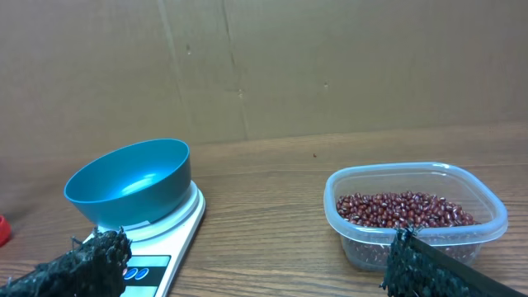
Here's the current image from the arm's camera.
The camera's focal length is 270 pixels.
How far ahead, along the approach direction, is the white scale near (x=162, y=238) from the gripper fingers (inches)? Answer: About 7.6 in
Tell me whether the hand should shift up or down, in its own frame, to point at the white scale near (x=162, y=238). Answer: Down
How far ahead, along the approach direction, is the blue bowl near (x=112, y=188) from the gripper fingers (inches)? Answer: About 11.0 in
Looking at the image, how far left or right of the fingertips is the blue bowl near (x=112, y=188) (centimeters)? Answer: 23.6 cm left
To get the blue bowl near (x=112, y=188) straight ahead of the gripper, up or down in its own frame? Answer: Down
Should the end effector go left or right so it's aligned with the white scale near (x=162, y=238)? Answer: Left
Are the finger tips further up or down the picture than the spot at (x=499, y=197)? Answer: Down
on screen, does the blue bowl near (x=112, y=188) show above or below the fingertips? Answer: Above
